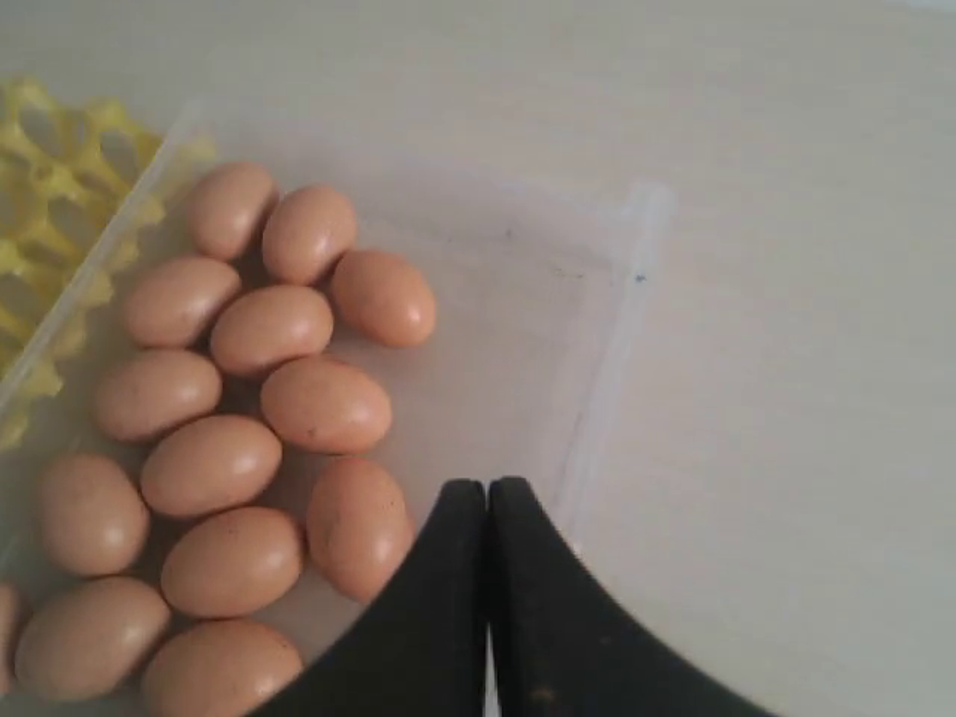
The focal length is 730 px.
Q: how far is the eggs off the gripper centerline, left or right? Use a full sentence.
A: The arm's lateral step to align the jaws with the eggs is 92 mm to the left.
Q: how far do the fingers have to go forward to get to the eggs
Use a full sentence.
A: Only counting the approach direction, the eggs are forward of the fingertip plane by 214 mm.
